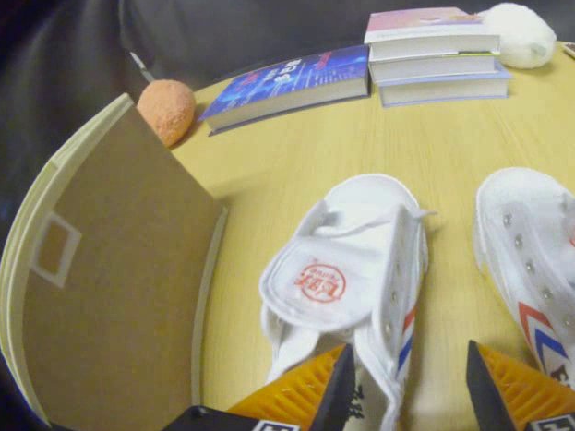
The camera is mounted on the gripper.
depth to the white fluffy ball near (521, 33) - 0.263m.
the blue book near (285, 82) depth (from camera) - 0.441m.
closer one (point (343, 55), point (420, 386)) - Point (420, 386).
